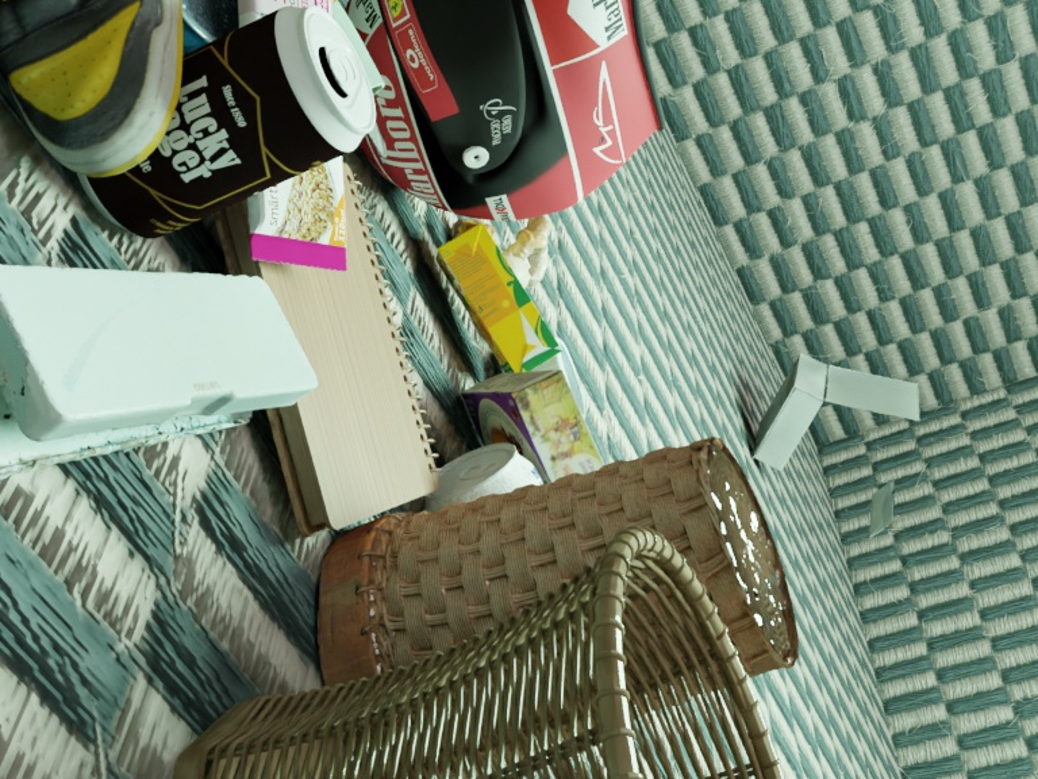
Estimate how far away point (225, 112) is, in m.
0.540
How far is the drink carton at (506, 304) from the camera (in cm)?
96.1
